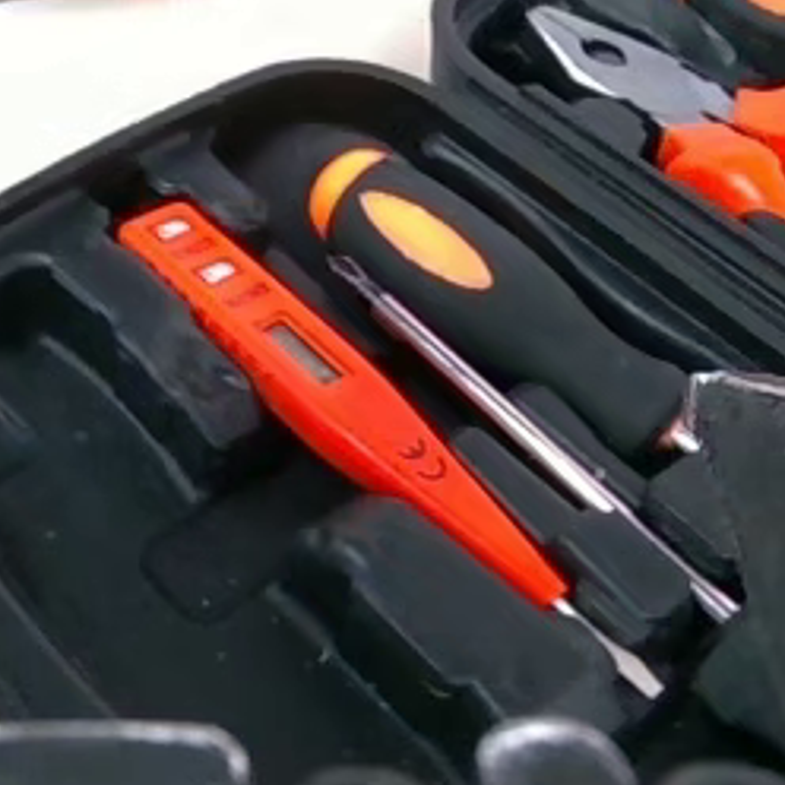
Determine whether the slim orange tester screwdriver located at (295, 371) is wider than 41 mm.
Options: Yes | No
No
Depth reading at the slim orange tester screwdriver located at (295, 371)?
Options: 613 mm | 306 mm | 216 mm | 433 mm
216 mm
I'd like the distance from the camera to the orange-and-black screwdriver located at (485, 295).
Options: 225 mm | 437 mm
225 mm
